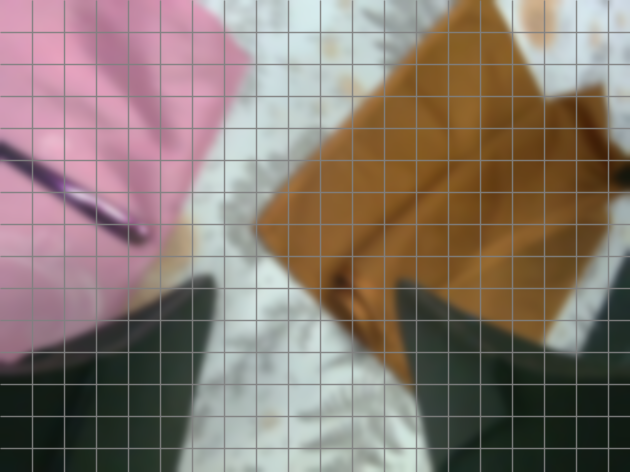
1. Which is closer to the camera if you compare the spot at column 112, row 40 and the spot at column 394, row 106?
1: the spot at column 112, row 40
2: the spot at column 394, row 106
1
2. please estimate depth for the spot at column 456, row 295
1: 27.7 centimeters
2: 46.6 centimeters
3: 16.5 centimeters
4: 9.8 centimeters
1
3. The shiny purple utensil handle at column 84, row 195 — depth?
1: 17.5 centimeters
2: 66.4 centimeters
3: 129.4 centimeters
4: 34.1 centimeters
1
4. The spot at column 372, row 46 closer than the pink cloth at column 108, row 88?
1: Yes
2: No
2
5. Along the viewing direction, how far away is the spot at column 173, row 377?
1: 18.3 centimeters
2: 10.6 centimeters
2
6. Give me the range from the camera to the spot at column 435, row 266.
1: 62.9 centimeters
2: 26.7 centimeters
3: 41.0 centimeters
2
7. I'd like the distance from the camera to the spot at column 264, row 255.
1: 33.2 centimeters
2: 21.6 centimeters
2
